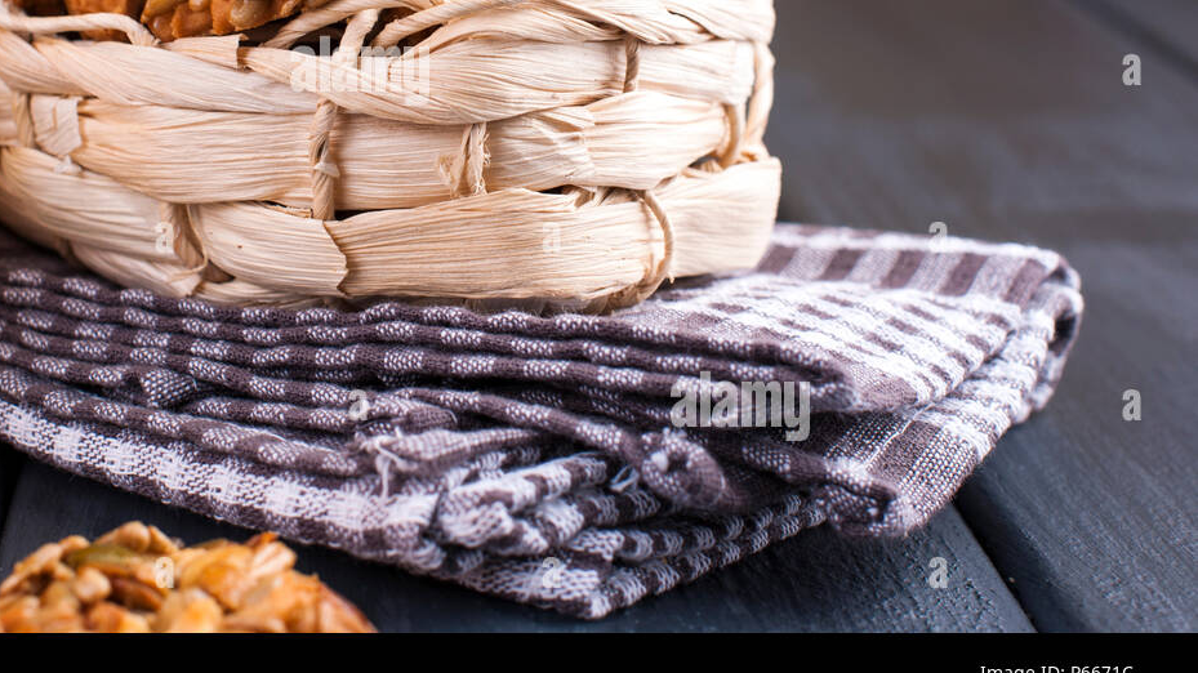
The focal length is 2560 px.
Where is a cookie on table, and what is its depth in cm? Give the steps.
Position in the image: (164, 589)
Edges: (0, 585), (375, 629)
Size in pixels = √((375 − 0)² + (629 − 585)²) = 378 px
Actual size ≈ 6.1 cm
Depth = focal length × actual size / size in pixels = 2560 × 6.1 / 378 = 41.3 cm
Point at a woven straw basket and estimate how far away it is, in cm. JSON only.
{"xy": [387, 141], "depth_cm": 48.5}
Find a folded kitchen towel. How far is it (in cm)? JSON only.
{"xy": [454, 392], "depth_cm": 46.8}
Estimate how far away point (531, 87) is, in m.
0.478
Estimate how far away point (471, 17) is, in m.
0.477
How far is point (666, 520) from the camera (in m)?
0.458
